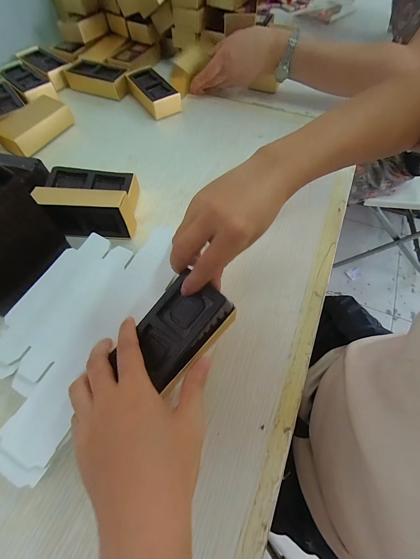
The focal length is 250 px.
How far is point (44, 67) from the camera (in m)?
0.500
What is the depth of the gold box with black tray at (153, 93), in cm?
47.0
